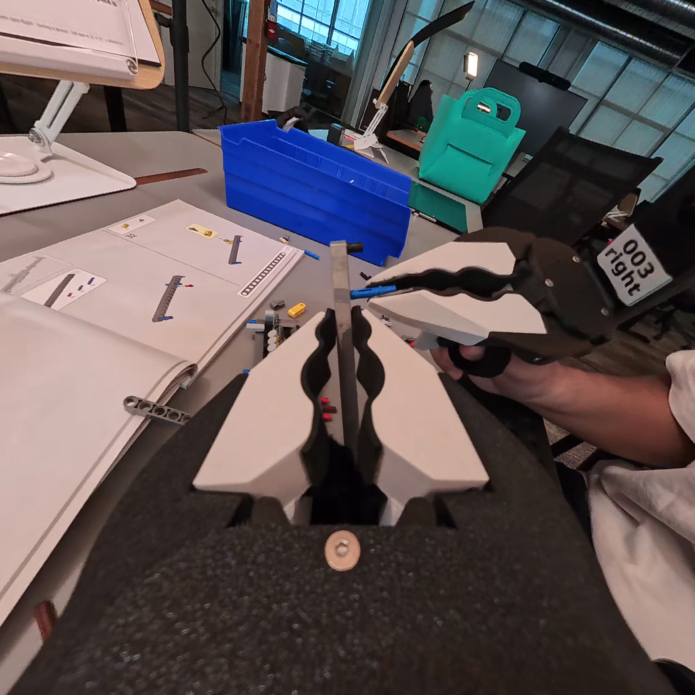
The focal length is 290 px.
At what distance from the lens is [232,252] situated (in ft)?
1.213

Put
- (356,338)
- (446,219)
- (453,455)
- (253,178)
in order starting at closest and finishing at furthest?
(453,455)
(356,338)
(253,178)
(446,219)

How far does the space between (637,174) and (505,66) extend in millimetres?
5704

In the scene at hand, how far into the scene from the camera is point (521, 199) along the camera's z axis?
1.180m

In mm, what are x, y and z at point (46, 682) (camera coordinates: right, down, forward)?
(-41, 46, 40)

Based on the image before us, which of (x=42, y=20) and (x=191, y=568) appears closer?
(x=191, y=568)

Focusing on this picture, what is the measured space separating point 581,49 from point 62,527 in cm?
818.3

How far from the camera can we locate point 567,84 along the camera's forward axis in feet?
15.075

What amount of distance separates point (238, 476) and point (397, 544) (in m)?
0.037

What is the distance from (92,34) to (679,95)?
8.409 metres

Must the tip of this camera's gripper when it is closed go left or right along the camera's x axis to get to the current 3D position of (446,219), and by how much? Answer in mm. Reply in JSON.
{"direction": "right", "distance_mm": 279}

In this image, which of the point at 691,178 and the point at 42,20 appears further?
the point at 42,20

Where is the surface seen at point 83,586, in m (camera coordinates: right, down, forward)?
(-0.044, 0.040, 0.048)

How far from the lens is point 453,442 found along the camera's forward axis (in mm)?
73

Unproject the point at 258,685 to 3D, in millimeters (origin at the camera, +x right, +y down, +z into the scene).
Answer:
(-11, 43, 37)

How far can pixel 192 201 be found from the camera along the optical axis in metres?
0.435

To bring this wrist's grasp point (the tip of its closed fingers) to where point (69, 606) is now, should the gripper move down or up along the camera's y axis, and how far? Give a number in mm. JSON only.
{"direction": "down", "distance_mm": 58}

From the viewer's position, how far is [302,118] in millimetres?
719

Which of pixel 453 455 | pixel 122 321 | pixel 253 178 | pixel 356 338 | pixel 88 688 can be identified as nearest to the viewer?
pixel 88 688

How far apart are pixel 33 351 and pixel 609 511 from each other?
0.505m

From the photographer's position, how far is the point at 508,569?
0.156 ft

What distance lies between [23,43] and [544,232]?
129.5 cm

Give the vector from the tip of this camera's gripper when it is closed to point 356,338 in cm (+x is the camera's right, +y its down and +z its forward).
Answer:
(0.4, 1.0, -2.2)

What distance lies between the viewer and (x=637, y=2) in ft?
12.139

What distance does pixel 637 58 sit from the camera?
15.783 ft

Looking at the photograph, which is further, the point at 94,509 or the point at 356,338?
the point at 94,509

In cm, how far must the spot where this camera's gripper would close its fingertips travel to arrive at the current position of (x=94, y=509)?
17.1
